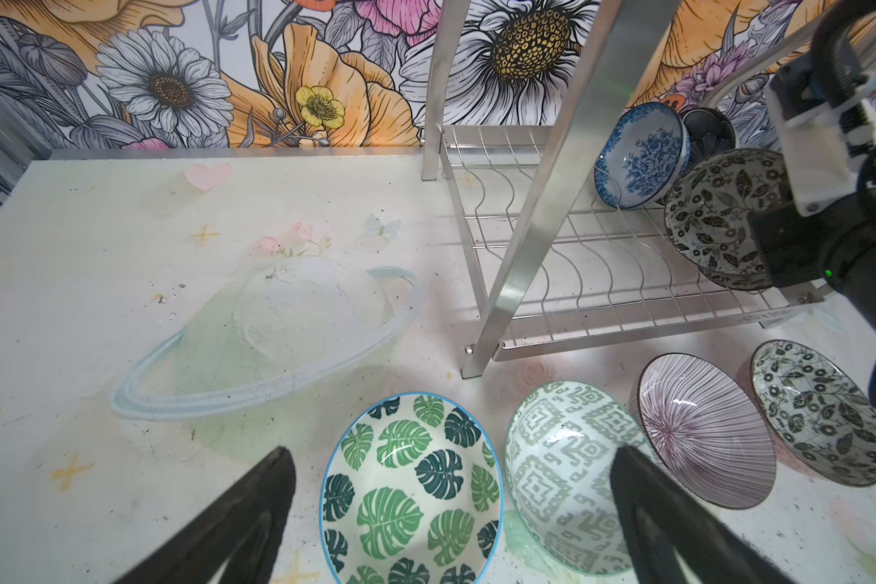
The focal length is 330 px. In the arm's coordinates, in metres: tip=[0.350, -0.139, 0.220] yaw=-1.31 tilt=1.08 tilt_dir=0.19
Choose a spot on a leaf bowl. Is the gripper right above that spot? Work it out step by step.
Leaf bowl: pixel (412, 489)
Going straight down, the gripper lands at: (420, 508)
Offset right in the image ≈ -0.007 m
Offset up in the image ≈ 0.011 m
Image right, in the arm's axes = (cos(yaw), sin(yaw)) = (cos(-1.31), sin(-1.31)) = (0.258, -0.966)
Image up, in the arm's axes = (-sin(yaw), cos(yaw)) = (0.966, 0.258)
Move = offset right * image right + offset up * image up = -0.007 * (0.258, -0.966) + 0.011 * (0.966, 0.258) = (0.009, 0.010) m
Target = tip + move = (0.350, -0.139) + (0.009, 0.010) = (0.359, -0.129) m
Length of the move = sqrt(0.009^2 + 0.010^2) = 0.013 m
Lined up (within 0.02 m)? 0.013 < 0.02, so yes
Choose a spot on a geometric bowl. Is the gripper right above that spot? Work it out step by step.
Geometric bowl: pixel (562, 481)
Going straight down, the gripper lands at: (420, 508)
Offset right in the image ≈ 0.119 m
Offset up in the image ≈ 0.017 m
Image right, in the arm's axes = (cos(yaw), sin(yaw)) = (cos(-1.31), sin(-1.31)) = (0.258, -0.966)
Image up, in the arm's axes = (-sin(yaw), cos(yaw)) = (0.966, 0.258)
Move = offset right * image right + offset up * image up = 0.119 * (0.258, -0.966) + 0.017 * (0.966, 0.258) = (0.047, -0.111) m
Target = tip + move = (0.350, -0.139) + (0.047, -0.111) = (0.397, -0.250) m
Length of the move = sqrt(0.047^2 + (-0.111)^2) = 0.121 m
Lined up (within 0.02 m)? 0.121 >= 0.02, so no
